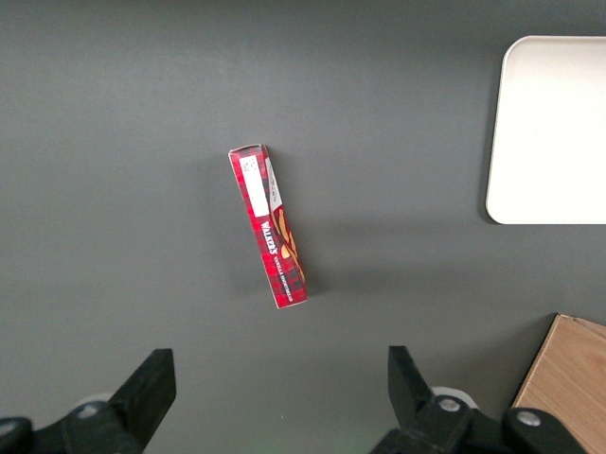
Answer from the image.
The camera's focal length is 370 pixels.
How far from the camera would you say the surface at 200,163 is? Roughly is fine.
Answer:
About 0.53 m
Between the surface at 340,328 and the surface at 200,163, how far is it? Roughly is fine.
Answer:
About 0.34 m
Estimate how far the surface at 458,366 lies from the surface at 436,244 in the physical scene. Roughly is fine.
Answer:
About 0.23 m
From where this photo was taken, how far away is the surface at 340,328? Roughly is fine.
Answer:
About 0.61 m
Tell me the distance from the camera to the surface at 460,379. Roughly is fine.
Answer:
About 0.64 m
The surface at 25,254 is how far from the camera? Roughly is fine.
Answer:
About 0.56 m
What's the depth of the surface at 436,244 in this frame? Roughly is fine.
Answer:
About 0.58 m
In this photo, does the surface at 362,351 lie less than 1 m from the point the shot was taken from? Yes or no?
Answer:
Yes
